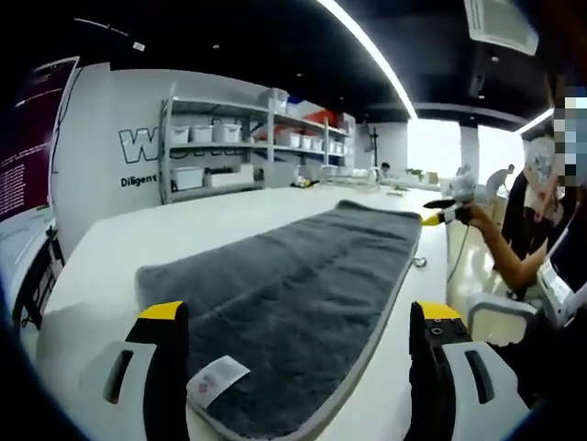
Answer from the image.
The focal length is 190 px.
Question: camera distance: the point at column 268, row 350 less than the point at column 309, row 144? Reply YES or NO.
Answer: YES

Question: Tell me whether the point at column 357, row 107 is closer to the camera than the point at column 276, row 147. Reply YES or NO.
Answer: NO

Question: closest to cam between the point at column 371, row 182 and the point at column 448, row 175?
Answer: The point at column 371, row 182

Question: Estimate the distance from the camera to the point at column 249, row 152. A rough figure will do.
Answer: 3.1 m

